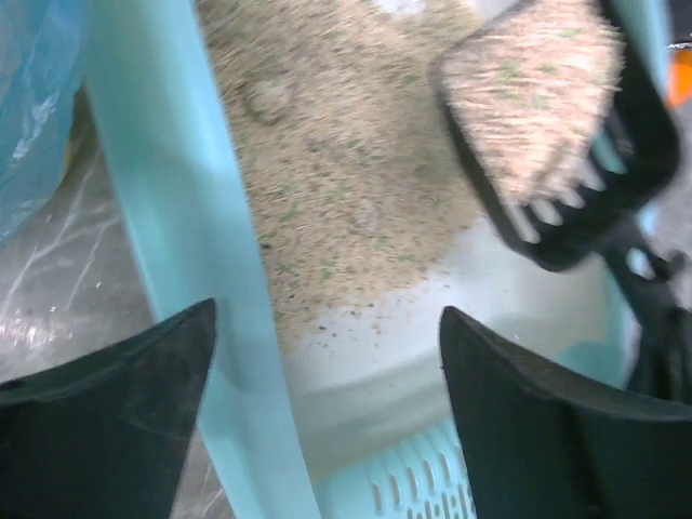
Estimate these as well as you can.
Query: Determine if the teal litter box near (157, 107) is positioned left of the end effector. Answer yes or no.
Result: yes
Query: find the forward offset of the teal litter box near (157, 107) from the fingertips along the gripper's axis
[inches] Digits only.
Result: 2.2
